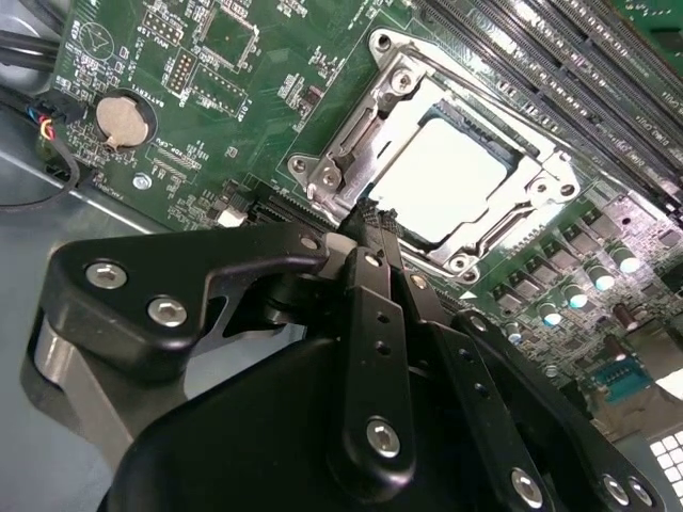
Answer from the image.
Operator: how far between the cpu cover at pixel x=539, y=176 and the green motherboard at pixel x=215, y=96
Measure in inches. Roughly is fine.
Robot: Estimated: 5 inches.
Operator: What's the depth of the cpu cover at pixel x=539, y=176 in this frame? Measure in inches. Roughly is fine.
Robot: It's about 6 inches away.
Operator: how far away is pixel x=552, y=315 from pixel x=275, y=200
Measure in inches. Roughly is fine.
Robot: approx 5 inches
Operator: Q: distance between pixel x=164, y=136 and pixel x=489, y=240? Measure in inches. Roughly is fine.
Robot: About 6 inches, straight-line.
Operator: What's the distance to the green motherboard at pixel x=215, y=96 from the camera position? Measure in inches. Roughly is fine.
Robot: Depth: 6 inches.
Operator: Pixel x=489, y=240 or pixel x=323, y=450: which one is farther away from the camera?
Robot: Pixel x=489, y=240 is the farther one.
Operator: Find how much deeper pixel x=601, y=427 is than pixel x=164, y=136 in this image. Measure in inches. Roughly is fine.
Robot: Close to 2 inches.
